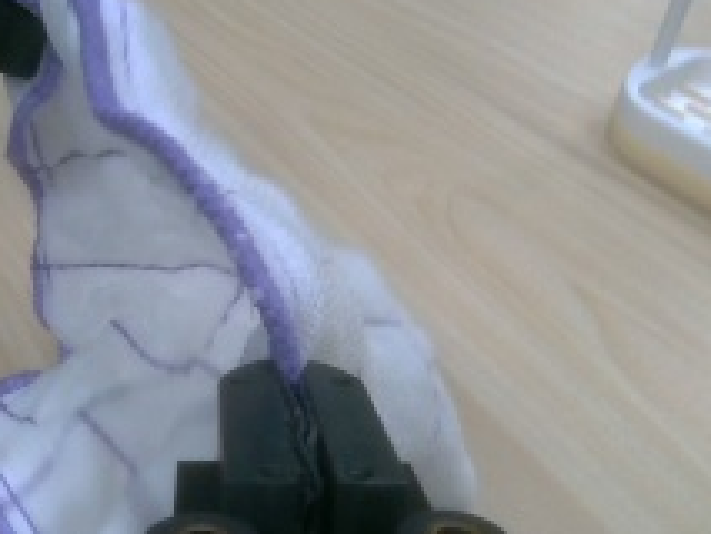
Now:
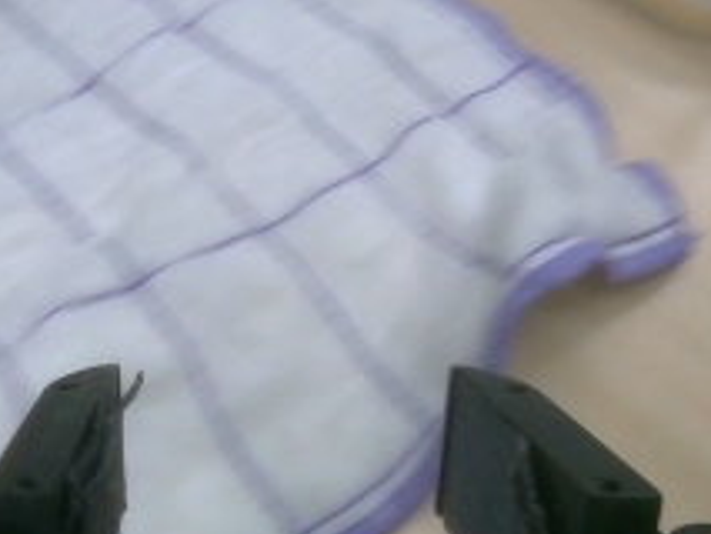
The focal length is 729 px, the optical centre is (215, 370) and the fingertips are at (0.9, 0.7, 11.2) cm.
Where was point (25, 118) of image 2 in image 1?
[212, 336]
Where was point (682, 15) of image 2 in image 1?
out of view
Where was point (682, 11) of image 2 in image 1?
out of view
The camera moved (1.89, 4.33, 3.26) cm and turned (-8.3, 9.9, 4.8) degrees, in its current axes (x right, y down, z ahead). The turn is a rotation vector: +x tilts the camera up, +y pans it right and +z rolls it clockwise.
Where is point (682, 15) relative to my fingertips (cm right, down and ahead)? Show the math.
Match in image 1: out of view, so can't triangulate
Depth ≈ 25.9 cm
Right of the camera ≈ 16.8 cm
Down from the camera ≈ -12.8 cm
From the fingertips = (right, down, depth) − fingertips = (16.8, -12.8, 25.9) − (0.9, 0.7, 11.2) = (15.9, -13.5, 14.7) cm
Would closing now pinch that exact spot? no
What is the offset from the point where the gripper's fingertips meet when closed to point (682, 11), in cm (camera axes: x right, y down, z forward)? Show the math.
Match in image 1: out of view, so can't triangulate
Depth ≈ 25.9 cm
Right of the camera ≈ 16.8 cm
Down from the camera ≈ -12.9 cm
From the fingertips = (right, down, depth) − fingertips = (16.8, -12.9, 25.9) − (0.9, 0.7, 11.2) = (15.9, -13.6, 14.7) cm
Would closing now pinch that exact spot? no
